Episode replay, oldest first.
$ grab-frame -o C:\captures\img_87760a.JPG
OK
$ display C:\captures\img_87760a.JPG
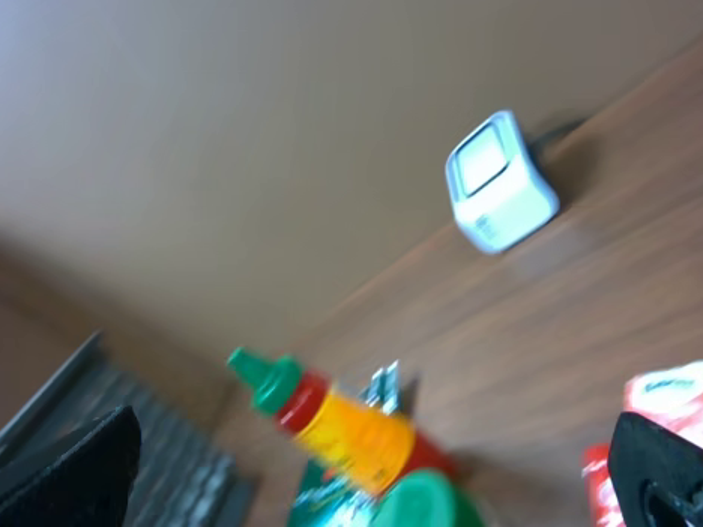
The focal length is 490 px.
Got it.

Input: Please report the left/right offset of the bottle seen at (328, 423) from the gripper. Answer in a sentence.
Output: My estimate is 3.2 cm to the left.
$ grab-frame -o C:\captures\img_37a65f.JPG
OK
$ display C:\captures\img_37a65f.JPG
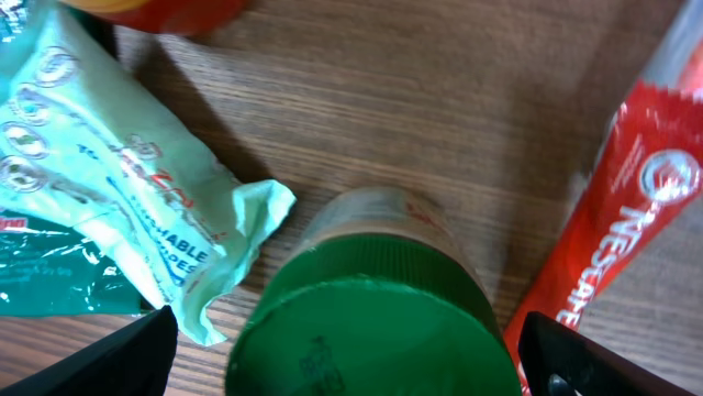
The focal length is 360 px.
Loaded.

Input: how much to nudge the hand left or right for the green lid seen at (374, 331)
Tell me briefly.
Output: About 0.5 cm to the right, I think.
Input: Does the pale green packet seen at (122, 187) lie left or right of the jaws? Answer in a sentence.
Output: For the pale green packet seen at (122, 187), it's left.
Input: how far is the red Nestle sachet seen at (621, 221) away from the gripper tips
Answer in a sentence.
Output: It measures 9.0 cm.
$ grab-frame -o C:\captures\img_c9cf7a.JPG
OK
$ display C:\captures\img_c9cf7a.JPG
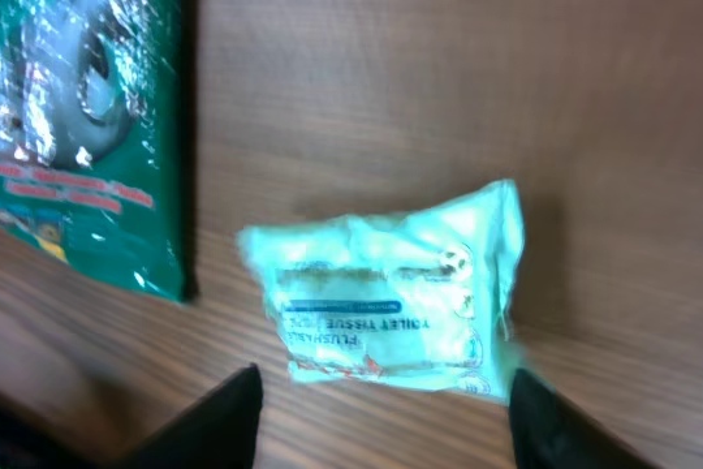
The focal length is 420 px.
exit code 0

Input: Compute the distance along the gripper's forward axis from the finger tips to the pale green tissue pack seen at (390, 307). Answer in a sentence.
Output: The pale green tissue pack seen at (390, 307) is 4.4 cm ahead.
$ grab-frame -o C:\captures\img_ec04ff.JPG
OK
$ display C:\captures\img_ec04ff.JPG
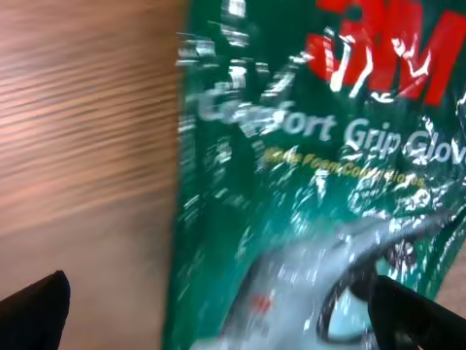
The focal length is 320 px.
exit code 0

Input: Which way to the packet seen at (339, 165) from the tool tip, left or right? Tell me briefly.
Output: Right, that's it.
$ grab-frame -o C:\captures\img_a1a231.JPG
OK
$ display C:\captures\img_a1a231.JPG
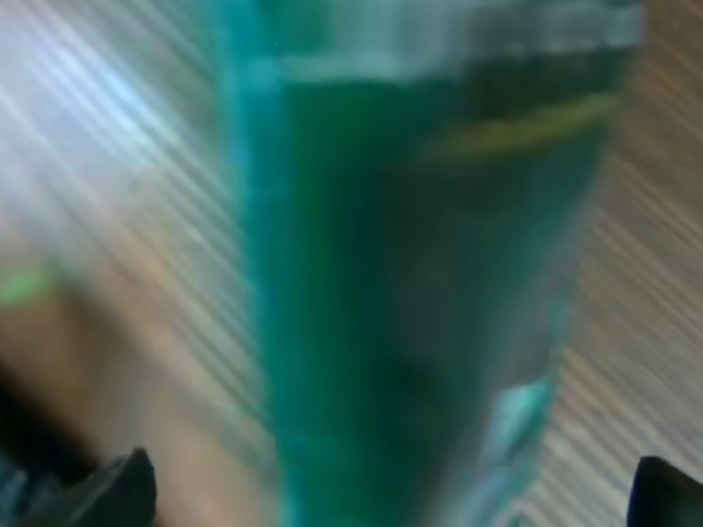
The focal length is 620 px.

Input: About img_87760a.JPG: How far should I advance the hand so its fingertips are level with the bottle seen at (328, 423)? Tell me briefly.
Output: The bottle seen at (328, 423): 17.5 cm.
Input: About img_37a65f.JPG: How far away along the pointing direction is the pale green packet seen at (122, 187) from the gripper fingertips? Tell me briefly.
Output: Looks like 3.9 cm.
